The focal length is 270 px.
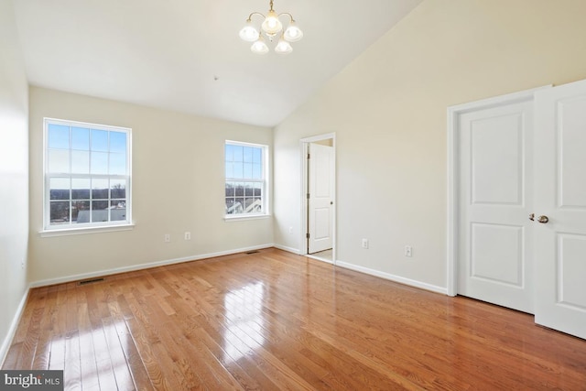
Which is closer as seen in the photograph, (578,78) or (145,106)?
(578,78)

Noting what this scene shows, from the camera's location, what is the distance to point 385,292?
308cm

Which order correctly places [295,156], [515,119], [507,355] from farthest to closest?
[295,156], [515,119], [507,355]

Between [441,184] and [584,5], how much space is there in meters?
1.79

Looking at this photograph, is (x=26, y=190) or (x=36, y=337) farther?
(x=26, y=190)

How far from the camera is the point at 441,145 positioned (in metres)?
3.01

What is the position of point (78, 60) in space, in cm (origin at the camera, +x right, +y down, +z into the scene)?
(-238, -149, 299)

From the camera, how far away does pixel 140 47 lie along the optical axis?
2.97m

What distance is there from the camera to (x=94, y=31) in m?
2.71

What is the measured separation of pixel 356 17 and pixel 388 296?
10.3 ft

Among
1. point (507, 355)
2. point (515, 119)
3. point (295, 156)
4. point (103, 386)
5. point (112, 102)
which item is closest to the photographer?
point (103, 386)

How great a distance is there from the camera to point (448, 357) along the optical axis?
188cm

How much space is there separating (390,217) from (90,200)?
4059mm

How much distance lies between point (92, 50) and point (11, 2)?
69 cm

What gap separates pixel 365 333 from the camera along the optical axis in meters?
2.20

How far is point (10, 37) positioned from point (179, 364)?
2.90 metres

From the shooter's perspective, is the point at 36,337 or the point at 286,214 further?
the point at 286,214

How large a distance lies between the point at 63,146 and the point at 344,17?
12.6 feet

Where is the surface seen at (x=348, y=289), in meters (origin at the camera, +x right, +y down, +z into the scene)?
(0.65, 1.11, 3.18)

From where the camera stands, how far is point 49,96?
3332 mm

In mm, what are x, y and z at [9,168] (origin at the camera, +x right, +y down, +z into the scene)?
(-2261, -219, 2150)

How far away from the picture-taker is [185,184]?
173 inches

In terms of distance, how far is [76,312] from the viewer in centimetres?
259
